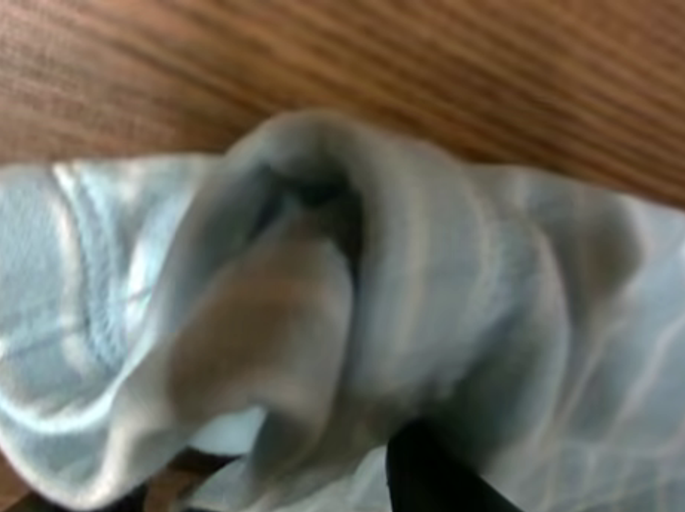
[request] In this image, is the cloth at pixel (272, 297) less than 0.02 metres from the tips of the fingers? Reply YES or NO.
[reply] NO
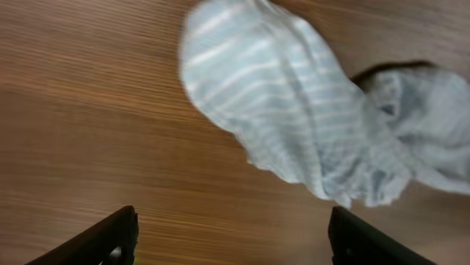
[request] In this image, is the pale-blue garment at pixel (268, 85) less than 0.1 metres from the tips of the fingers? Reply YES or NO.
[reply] YES
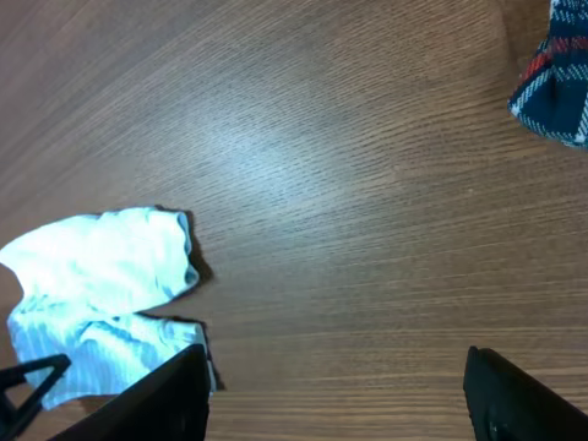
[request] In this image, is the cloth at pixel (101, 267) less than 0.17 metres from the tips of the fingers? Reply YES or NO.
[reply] NO
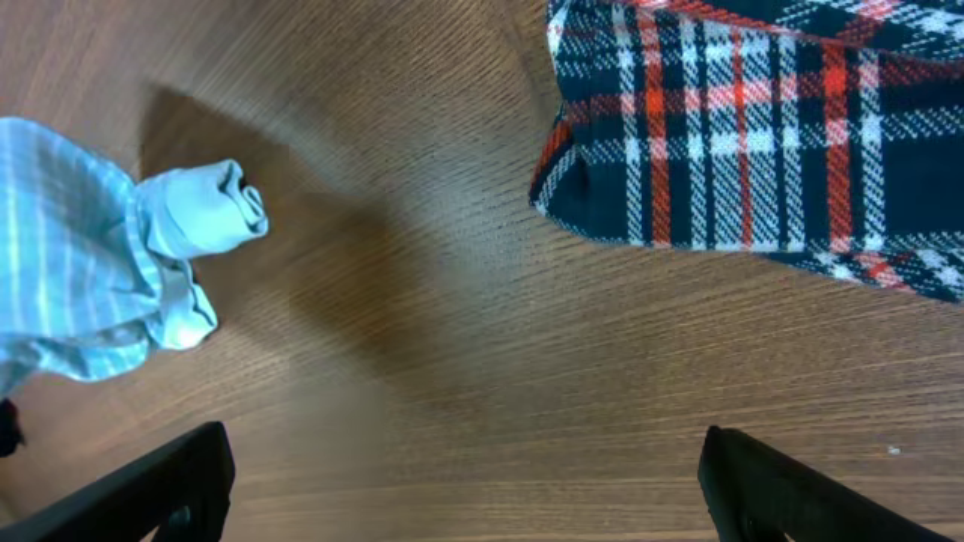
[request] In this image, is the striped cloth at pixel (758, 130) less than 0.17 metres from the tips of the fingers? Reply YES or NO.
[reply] YES
